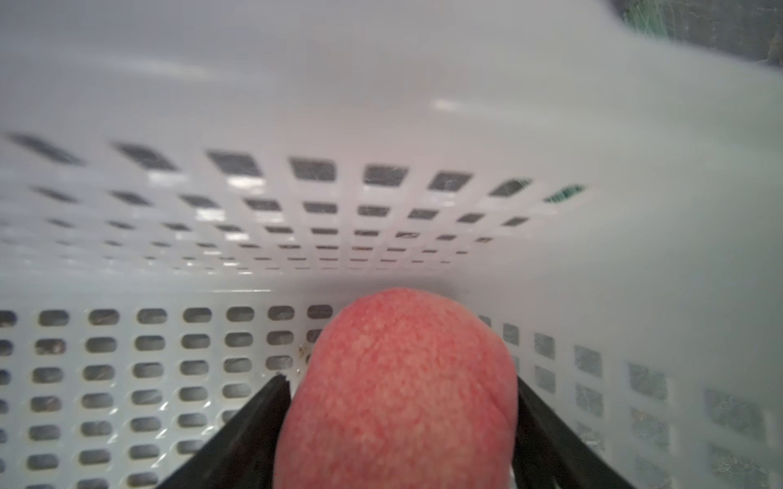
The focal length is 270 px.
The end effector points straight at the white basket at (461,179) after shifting 0.01 m to the right and 0.08 m up.
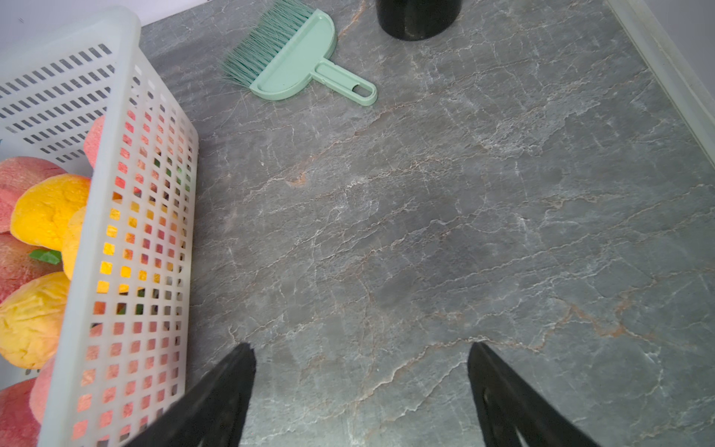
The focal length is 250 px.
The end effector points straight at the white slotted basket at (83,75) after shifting 0.26 m to the left and 0.09 m up.
